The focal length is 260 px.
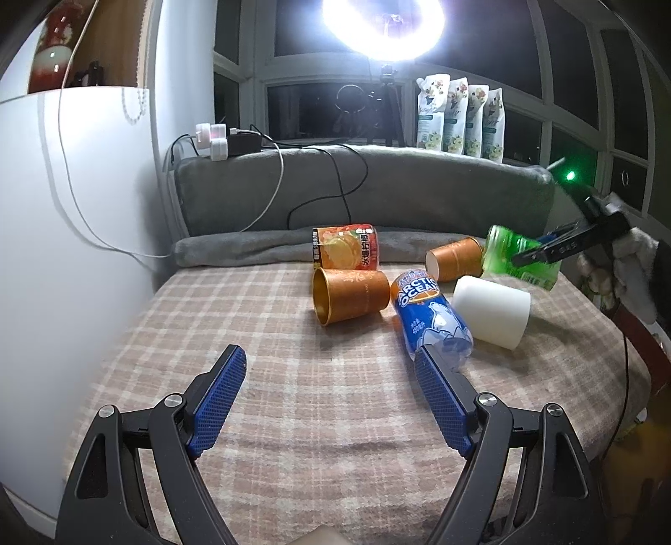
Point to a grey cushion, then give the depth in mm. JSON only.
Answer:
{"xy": [365, 189], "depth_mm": 432}

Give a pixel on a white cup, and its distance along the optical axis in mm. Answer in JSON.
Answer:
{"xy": [491, 310], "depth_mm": 241}

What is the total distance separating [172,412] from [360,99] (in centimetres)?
126.8

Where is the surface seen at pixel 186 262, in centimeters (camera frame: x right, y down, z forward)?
(-27.1, -3.2, 43.3)

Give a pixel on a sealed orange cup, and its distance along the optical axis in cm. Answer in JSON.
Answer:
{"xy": [346, 247], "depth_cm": 35.8}

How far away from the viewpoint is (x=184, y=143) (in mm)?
466

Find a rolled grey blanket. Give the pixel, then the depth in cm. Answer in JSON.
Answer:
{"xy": [252, 247], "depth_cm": 43.8}

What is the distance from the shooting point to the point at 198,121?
0.52 meters

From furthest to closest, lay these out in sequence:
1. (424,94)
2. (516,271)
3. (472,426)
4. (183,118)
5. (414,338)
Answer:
(424,94), (183,118), (516,271), (414,338), (472,426)

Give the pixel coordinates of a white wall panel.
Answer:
(63, 252)

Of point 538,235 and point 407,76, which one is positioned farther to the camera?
point 407,76

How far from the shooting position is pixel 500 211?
435 mm

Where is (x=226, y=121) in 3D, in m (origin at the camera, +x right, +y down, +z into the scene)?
(-0.434, -0.654, 0.861)

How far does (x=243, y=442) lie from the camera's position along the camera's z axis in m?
0.18

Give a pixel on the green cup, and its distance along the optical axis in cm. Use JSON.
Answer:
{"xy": [510, 256], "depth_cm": 27.0}

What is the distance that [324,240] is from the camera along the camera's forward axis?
0.36 m

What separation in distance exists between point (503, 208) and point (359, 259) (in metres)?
0.34

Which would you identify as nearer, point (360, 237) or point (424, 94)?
point (360, 237)

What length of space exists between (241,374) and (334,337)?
0.19 meters

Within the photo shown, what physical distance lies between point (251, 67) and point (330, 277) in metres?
1.12

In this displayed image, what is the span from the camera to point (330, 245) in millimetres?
360

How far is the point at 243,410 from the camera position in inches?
8.13

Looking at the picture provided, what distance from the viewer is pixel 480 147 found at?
515mm
